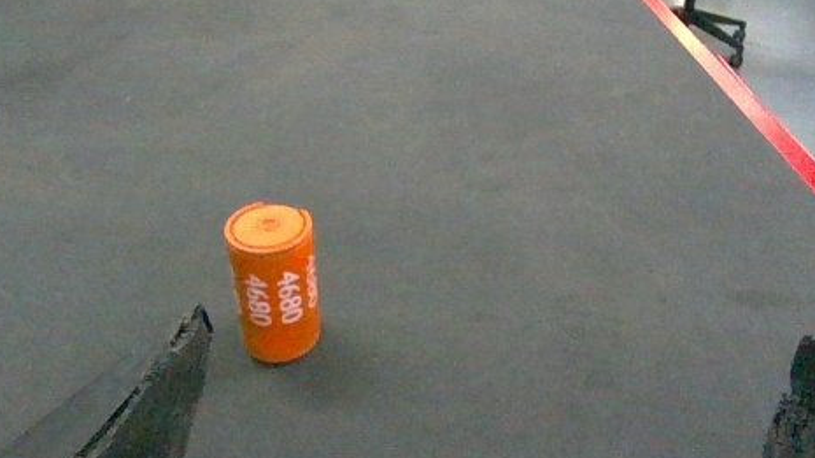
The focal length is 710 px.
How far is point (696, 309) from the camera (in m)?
0.448
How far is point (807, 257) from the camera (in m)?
0.500
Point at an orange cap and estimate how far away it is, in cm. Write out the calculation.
Location: (272, 283)
Opposite edges: (264, 202), (290, 362)
Size in the image = √((290 - 264)² + (362 - 202)²) = 162 px
Actual size ≈ 9.1 cm
Distance = focal length × actual size / size in the image = 710 × 9.1 / 162 = 39.9 cm
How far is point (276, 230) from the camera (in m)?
0.371
